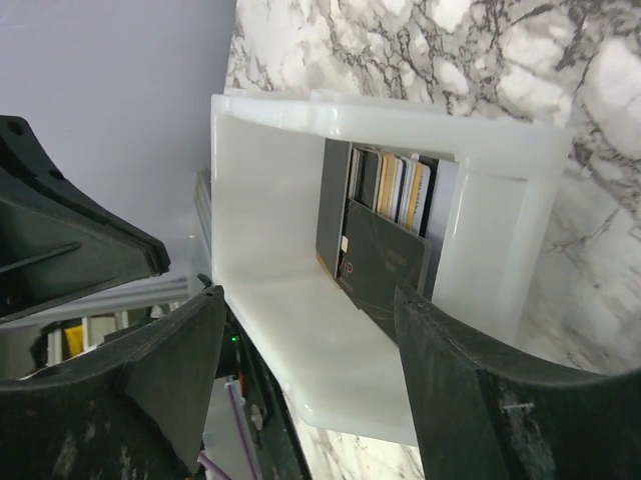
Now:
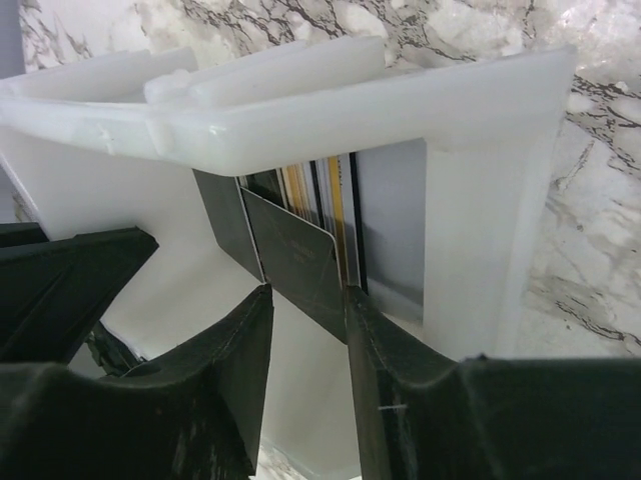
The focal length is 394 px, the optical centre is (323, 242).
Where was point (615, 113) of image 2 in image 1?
[639, 186]
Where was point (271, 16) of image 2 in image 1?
[389, 63]
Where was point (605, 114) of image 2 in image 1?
[632, 185]
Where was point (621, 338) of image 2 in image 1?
hidden
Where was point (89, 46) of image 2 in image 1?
[267, 68]
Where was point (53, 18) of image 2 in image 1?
[250, 45]
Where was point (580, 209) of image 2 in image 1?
[599, 269]
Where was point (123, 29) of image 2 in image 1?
[291, 59]
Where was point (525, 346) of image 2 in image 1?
hidden
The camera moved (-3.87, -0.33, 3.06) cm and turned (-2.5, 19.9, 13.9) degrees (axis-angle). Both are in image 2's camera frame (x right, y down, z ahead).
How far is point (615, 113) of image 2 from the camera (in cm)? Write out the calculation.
Match in image 1: (639, 186)
Lens distortion: small
Corrected for the turn = (639, 186) rotated by (2.5, -19.9, -13.9) degrees = (441, 132)
Parallax in x = 441 - 615 = -174 px
Pixels from centre = 441 - 323 = 118 px
Depth = (focal length × move right - pixels from centre × move ahead) / parallax = (394 × (-3.87) - 118 × 3.06) / (-174) = (-1524.78 - 361.08) / (-174) = -1885.86 / (-174) = 10.8 cm
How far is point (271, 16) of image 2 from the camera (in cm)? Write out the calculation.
Match in image 1: (389, 63)
Lens distortion: small
Corrected for the turn = (389, 63) rotated by (2.5, -19.9, -13.9) degrees = (202, 43)
Parallax in x = 202 - 271 = -69 px
Pixels from centre = 202 - 323 = -121 px
Depth = (focal length × move right - pixels from centre × move ahead) / parallax = (394 × (-3.87) - (-121) × 3.06) / (-69) = (-1524.78 - (-370.26)) / (-69) = -1154.52 / (-69) = 16.7 cm
